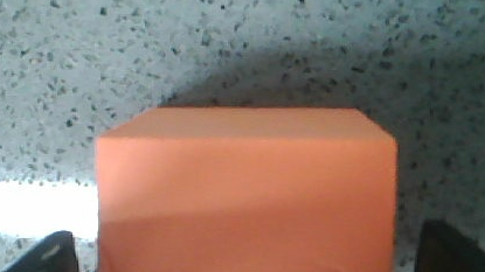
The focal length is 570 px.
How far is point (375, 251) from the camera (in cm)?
11.6
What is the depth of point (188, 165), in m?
0.12
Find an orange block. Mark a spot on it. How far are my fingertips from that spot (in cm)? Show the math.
Where the fingertips would meet: at (261, 270), depth ≈ 11.7 cm
Orange block: at (246, 218), depth ≈ 11.7 cm
Forward = object depth − fingertip depth = 11.7 − 11.7 = 0.0 cm
Right of the fingertips ≈ -0.3 cm
Down from the fingertips ≈ -1.0 cm
Total distance = √(forward² + right² + down²) = √(0.0² + (-0.3)² + (-1.0)²) = 1.0 cm
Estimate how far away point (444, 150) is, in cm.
17.4
